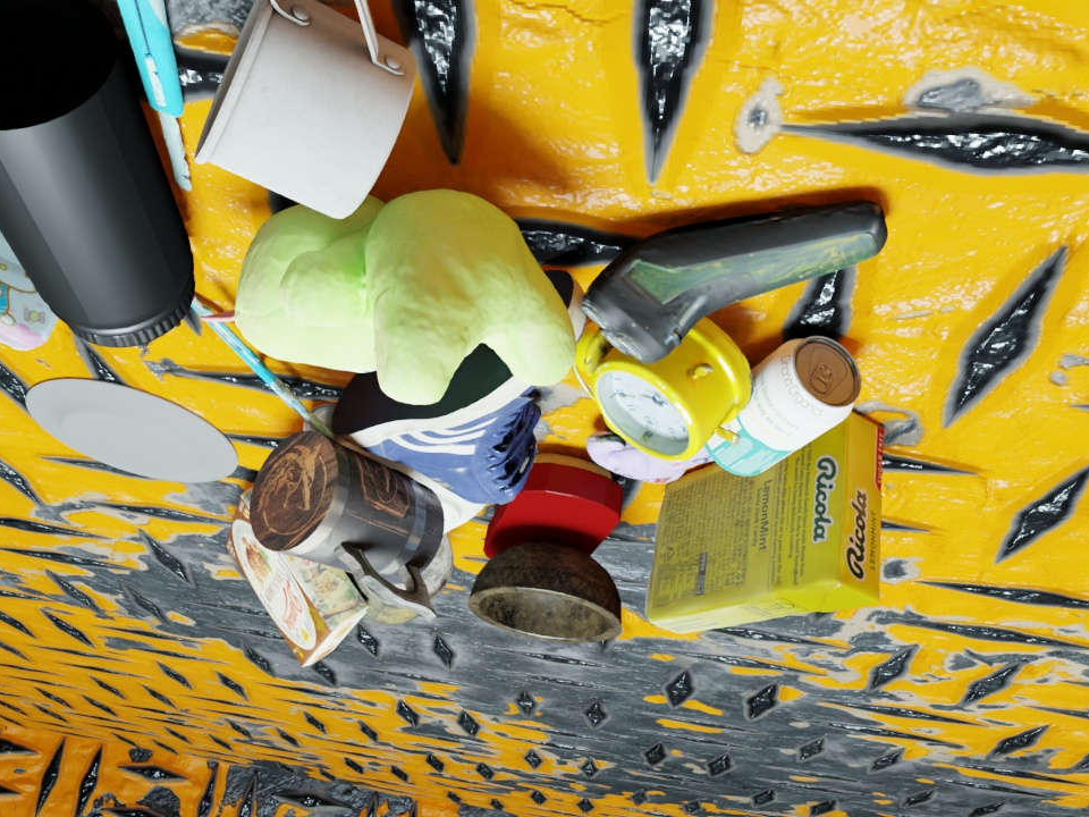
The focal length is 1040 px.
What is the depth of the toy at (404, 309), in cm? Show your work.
Edges: (235, 326), (556, 290)
Actual size across the line of sight ~ 16.3 cm
Size in the image = sqrt((556 - 235)**2 + (326 - 290)**2) = 323 px
Distance from the camera = focal length * actual size / size in the image = 1040 * 16.3 / 323 = 52.5 cm
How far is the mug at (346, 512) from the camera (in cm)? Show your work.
Edges: (258, 473), (436, 555)
Actual size across the line of sight ~ 13.0 cm
Size in the image = sqrt((436 - 258)**2 + (555 - 473)**2) = 196 px
Distance from the camera = focal length * actual size / size in the image = 1040 * 13.0 / 196 = 69.0 cm
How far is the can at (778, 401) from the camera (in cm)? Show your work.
Edges: (708, 452), (851, 357)
Actual size across the line of sight ~ 10.3 cm
Size in the image = sqrt((851 - 708)**2 + (452 - 357)**2) = 172 px
Distance from the camera = focal length * actual size / size in the image = 1040 * 10.3 / 172 = 62.3 cm
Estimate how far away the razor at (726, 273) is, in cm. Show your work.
Edges: (605, 336), (878, 205)
Actual size across the line of sight ~ 15.2 cm
Size in the image = sqrt((878 - 605)**2 + (336 - 205)**2) = 303 px
Distance from the camera = focal length * actual size / size in the image = 1040 * 15.2 / 303 = 52.2 cm
